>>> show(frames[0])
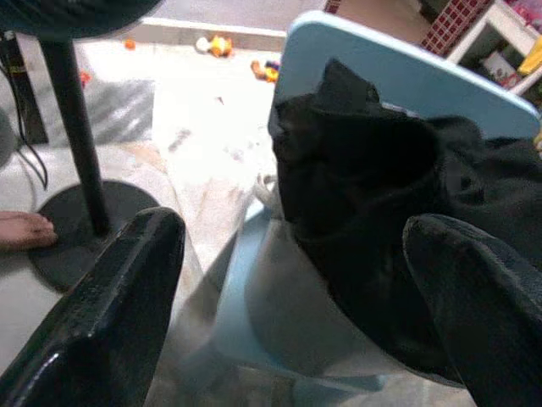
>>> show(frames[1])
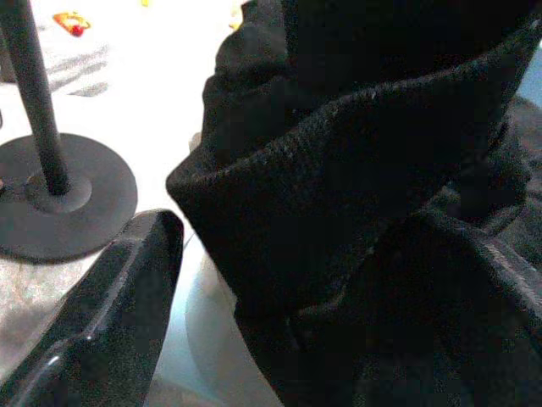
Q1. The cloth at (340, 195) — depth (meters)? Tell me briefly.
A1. Roughly 0.072 metres.

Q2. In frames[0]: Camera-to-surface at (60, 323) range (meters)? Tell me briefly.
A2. Estimated at 0.057 metres.

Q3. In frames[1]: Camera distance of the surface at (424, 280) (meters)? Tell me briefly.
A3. About 0.088 metres from the camera.

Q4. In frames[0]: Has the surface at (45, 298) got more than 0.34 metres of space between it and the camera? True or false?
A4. True

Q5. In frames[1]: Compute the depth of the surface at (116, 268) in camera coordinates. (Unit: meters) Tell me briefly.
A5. It's 0.065 metres away.

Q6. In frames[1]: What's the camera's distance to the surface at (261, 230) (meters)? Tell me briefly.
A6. Depth: 0.072 metres.

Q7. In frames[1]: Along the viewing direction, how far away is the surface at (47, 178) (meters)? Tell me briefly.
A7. 0.624 metres.

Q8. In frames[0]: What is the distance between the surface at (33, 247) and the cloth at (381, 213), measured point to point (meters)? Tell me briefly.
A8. That's roughly 0.765 metres.

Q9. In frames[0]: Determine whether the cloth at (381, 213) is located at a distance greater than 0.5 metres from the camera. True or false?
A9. False

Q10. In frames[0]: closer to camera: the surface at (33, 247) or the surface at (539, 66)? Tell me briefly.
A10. It's the surface at (33, 247).

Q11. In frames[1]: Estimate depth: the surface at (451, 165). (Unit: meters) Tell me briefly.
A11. It's 0.072 metres away.

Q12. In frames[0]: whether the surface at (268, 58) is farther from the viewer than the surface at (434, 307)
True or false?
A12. True

